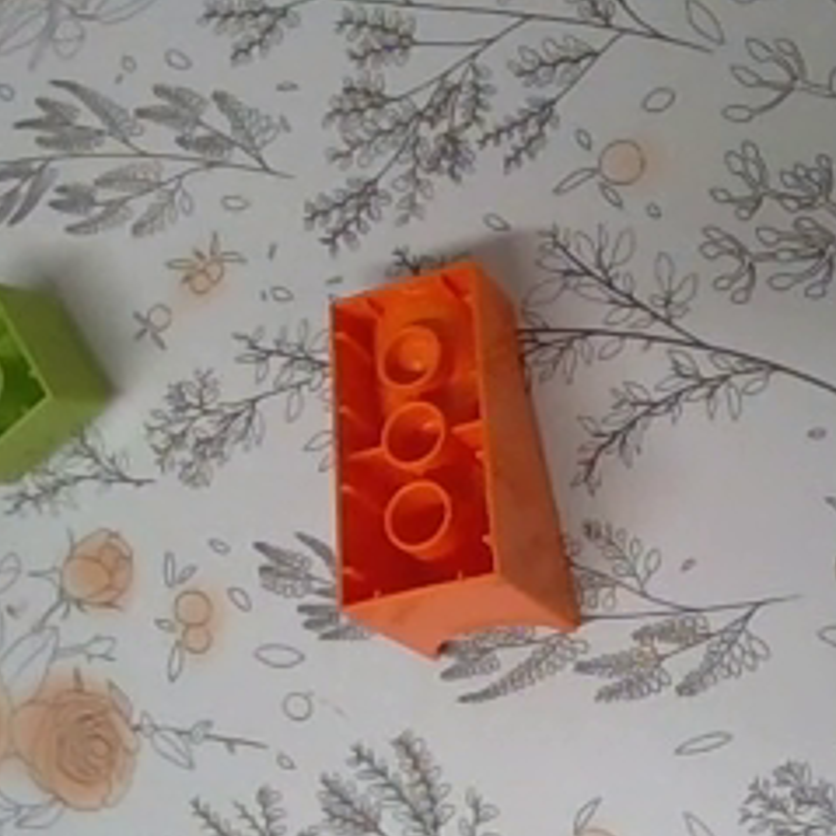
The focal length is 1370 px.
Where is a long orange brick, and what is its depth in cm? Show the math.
Location: (445, 452)
Opposite edges: (389, 285), (465, 633)
Apparent size = √((465 − 389)² + (633 − 285)²) = 356 px
Actual size ≈ 6.8 cm
Distance = focal length × actual size ÷ apparent size = 1370 × 6.8 ÷ 356 = 26.2 cm
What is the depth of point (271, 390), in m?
0.291
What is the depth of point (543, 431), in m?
0.269
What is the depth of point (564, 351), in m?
0.268
